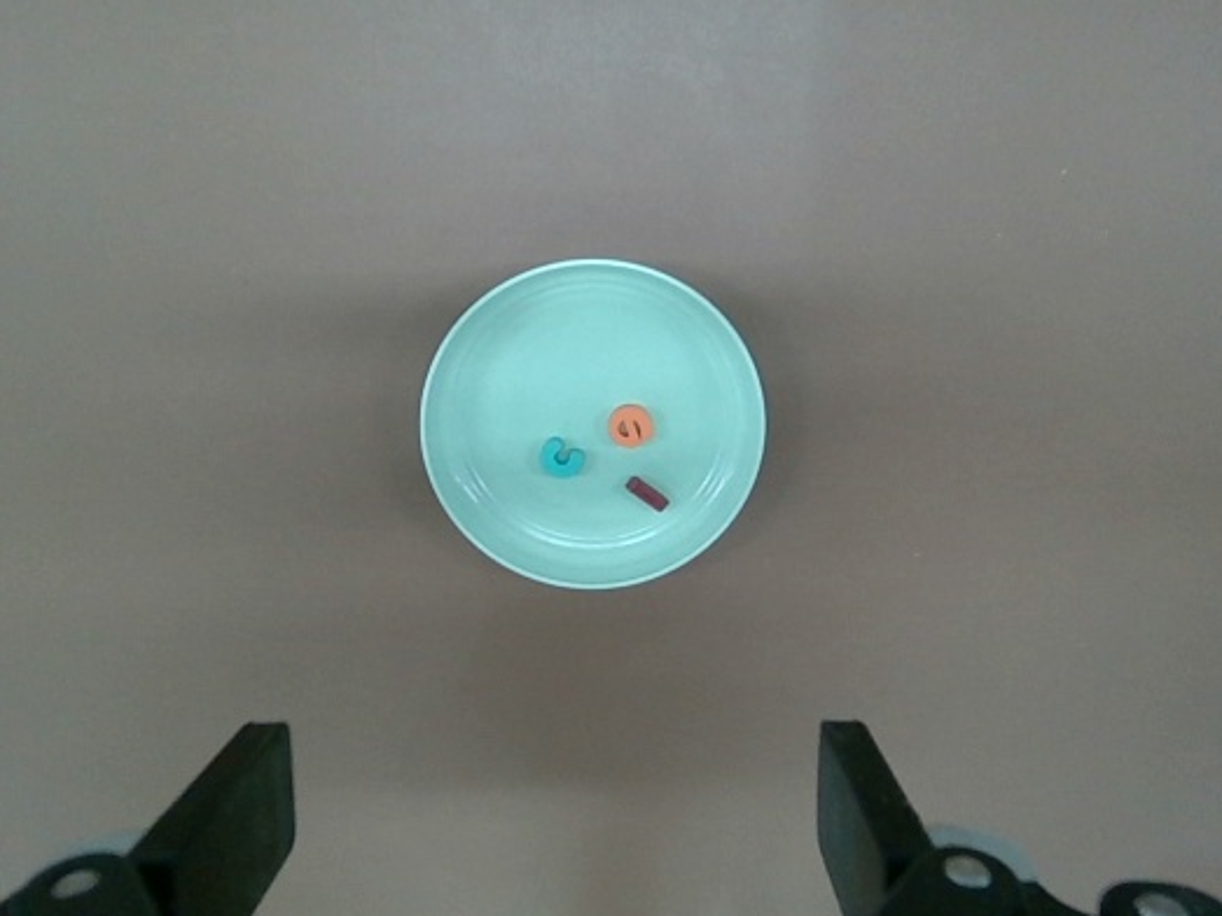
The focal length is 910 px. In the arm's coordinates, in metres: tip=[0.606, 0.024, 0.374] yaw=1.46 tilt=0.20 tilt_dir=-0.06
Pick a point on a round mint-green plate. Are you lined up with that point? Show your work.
Round mint-green plate: pixel (573, 342)
Going straight down, the gripper lands at: (587, 320)
Gap right in the image: about -0.009 m
Gap up in the image: about -0.012 m
Image right, in the arm's axes = (cos(yaw), sin(yaw)) = (cos(1.46), sin(1.46)) = (0.111, 0.994)
Image up, in the arm's axes = (-sin(yaw), cos(yaw)) = (-0.994, 0.111)
Move = gap right * image right + gap up * image up = -0.009 * (0.111, 0.994) + (-0.012) * (-0.994, 0.111) = (0.011, -0.010) m
New position = tip + move = (0.606, 0.024) + (0.011, -0.010) = (0.617, 0.014) m
Distance to move = sqrt(0.011^2 + (-0.010)^2) = 0.015 m
Lined up (within 0.02 m)? 0.015 < 0.02, so yes
